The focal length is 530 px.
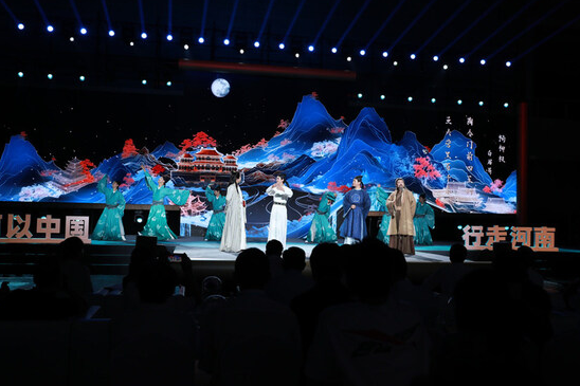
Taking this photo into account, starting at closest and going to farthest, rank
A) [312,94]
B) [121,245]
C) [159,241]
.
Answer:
[121,245] → [159,241] → [312,94]

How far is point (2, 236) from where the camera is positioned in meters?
11.1

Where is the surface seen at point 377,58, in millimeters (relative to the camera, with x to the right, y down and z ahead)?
(1985, -3055, 11970)

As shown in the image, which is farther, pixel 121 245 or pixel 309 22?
pixel 309 22

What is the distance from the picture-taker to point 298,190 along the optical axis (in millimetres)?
12548

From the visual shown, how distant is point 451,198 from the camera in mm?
12945

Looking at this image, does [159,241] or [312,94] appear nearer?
[159,241]

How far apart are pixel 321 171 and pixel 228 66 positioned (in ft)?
10.8

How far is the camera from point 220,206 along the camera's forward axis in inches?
446

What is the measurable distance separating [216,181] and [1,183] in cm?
469

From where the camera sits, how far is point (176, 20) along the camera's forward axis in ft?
36.4

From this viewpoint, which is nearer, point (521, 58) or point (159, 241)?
point (159, 241)

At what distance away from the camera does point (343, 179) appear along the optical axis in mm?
12662

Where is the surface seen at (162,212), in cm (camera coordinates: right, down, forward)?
(-257, 38, 1059)

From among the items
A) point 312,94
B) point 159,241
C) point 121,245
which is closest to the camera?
point 121,245

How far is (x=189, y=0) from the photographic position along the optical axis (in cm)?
1017

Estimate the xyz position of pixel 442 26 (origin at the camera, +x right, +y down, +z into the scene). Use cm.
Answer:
(317, -345, 1094)

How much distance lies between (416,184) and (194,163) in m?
5.38

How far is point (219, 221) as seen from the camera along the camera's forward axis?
11375mm

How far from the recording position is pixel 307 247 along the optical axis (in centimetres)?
1042

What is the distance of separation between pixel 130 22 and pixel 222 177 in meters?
3.77

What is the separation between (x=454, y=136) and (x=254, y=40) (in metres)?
5.65

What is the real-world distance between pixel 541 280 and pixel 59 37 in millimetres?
11091
